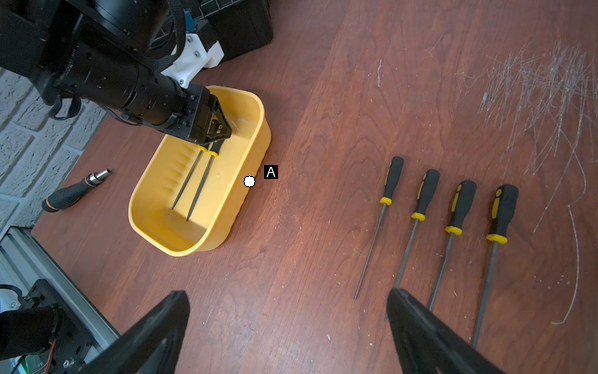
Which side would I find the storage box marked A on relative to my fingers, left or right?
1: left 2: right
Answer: 1
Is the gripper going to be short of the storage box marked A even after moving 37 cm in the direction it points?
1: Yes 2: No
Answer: 2
